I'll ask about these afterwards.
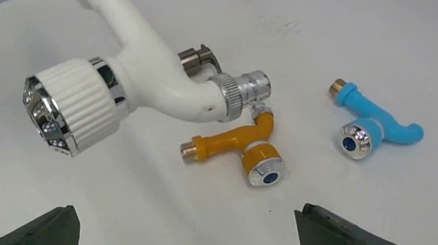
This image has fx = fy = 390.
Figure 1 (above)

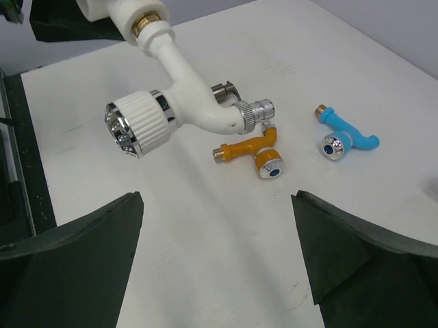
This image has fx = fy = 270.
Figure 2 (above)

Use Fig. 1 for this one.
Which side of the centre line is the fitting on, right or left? Right.
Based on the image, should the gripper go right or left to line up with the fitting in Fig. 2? Right.
